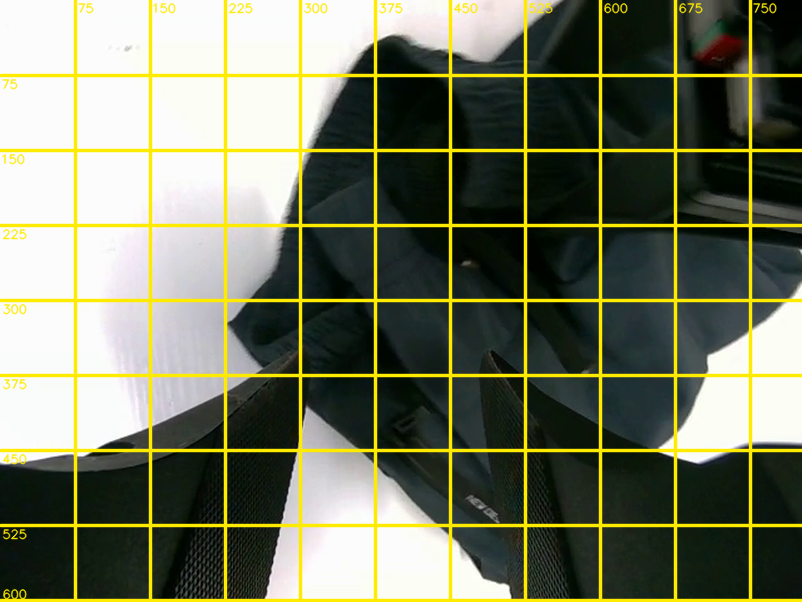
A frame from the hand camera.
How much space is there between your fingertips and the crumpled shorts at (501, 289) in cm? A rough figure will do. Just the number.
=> 9
